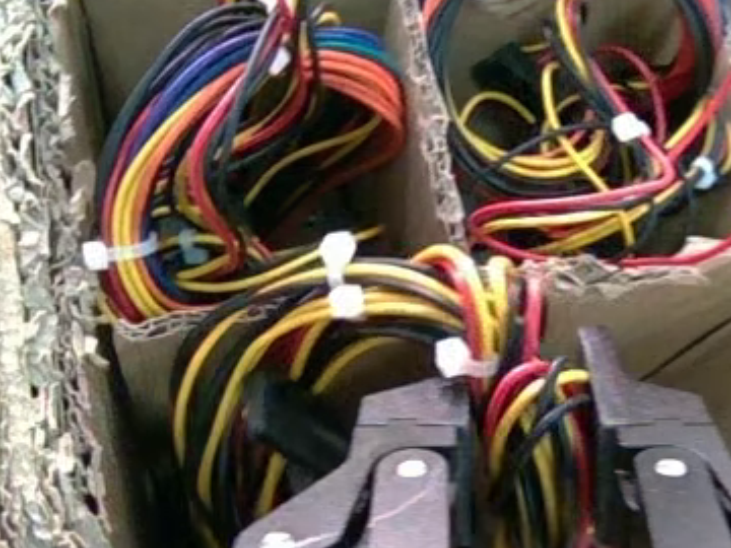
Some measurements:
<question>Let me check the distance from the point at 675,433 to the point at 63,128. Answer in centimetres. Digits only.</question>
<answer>13.1</answer>
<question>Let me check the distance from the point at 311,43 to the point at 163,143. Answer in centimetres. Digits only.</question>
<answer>3.4</answer>
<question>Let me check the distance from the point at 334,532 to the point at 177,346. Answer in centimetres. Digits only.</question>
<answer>8.8</answer>
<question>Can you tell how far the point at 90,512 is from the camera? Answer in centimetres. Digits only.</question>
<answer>14.8</answer>
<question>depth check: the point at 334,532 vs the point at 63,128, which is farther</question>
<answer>point at 63,128</answer>
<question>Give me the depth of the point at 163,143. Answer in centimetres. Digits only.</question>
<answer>17.4</answer>
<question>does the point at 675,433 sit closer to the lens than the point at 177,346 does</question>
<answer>yes</answer>
